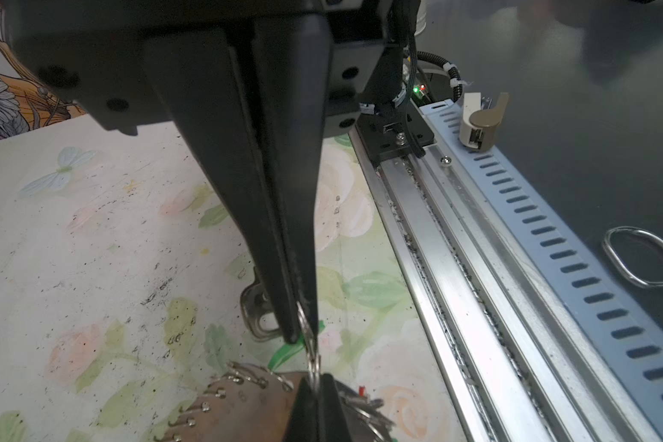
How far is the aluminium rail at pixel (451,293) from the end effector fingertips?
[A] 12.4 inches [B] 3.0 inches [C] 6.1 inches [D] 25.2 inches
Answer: C
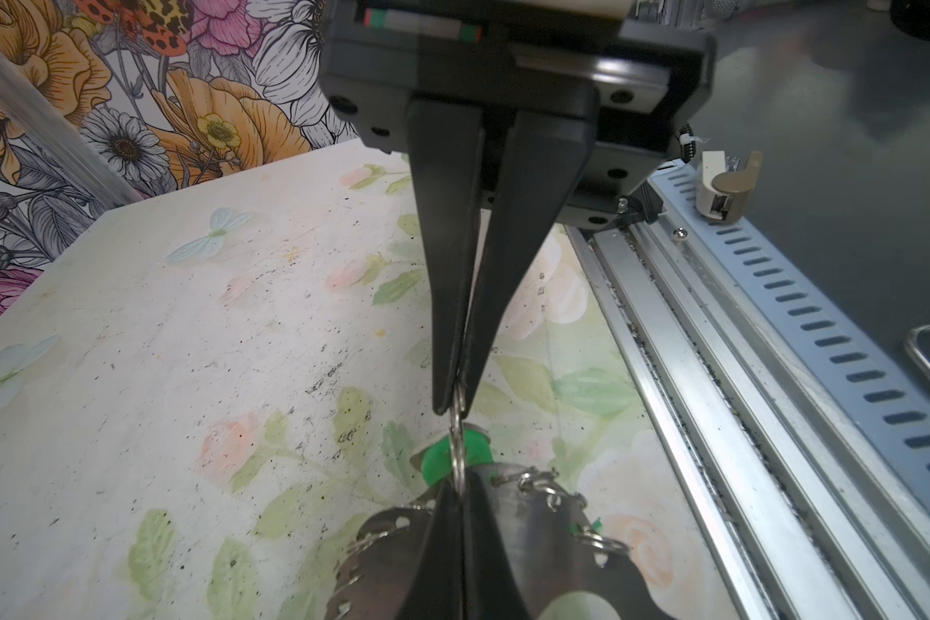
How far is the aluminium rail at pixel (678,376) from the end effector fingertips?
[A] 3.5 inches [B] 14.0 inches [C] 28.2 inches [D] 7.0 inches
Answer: D
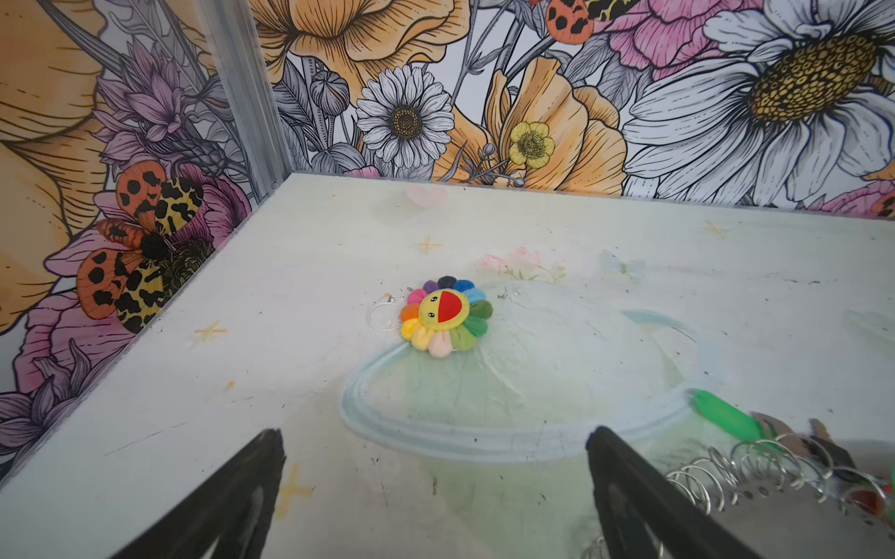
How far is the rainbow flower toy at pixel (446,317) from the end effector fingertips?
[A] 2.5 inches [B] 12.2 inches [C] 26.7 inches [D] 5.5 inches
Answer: D
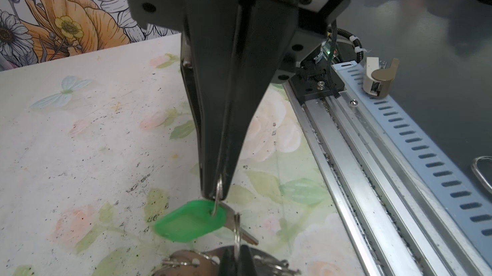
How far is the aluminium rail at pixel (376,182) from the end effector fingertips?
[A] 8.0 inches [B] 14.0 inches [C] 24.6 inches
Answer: A
